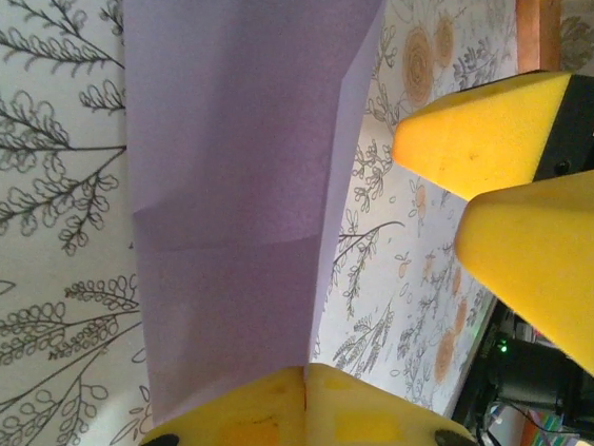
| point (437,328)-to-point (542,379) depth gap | 7.7 cm. |
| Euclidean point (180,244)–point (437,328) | 22.9 cm. |
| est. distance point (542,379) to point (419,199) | 24.8 cm. |
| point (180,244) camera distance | 9.8 cm. |
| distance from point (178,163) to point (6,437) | 6.4 cm. |
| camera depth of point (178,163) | 9.5 cm. |
